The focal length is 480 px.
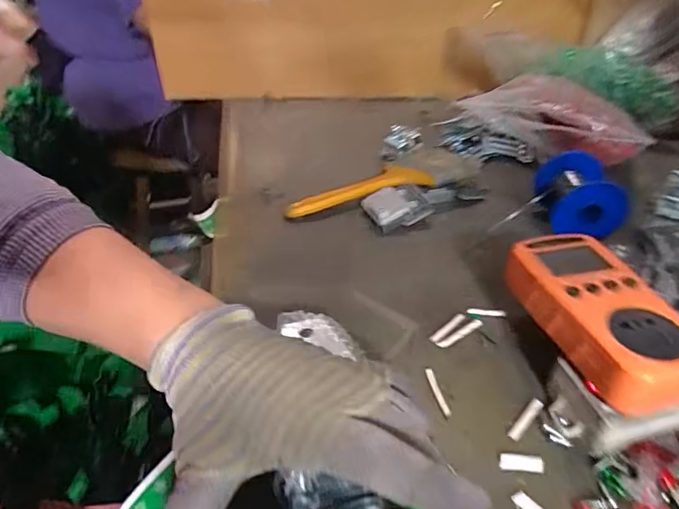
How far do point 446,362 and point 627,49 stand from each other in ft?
1.969

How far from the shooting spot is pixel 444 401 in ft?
0.990

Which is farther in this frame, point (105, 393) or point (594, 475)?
point (105, 393)

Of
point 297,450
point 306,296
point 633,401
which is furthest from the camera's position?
point 306,296

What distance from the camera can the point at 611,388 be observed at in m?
0.246

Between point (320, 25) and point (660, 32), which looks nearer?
point (320, 25)

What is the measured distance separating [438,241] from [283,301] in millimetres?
154

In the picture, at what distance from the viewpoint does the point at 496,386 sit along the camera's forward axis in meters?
0.311

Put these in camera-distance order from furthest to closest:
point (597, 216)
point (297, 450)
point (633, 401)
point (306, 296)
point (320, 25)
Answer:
point (320, 25), point (597, 216), point (306, 296), point (633, 401), point (297, 450)

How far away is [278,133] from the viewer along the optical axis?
724mm

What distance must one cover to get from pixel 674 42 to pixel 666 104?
158 millimetres

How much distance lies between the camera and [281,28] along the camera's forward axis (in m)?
0.599

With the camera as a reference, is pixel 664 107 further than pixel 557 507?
Yes

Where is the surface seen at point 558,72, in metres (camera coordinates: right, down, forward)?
(0.289, -0.239, 0.613)

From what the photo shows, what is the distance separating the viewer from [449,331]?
348mm

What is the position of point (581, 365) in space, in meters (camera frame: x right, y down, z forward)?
(0.139, 0.063, 0.268)

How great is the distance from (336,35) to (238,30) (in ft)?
0.448

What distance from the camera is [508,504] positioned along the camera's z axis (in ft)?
0.822

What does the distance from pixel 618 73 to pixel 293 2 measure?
1.337 ft

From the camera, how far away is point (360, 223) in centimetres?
45.7

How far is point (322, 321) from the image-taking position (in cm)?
32.7

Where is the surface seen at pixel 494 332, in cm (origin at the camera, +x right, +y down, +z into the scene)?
(11.4, 5.8, 34.9)

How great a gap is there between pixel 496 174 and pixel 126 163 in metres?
0.907
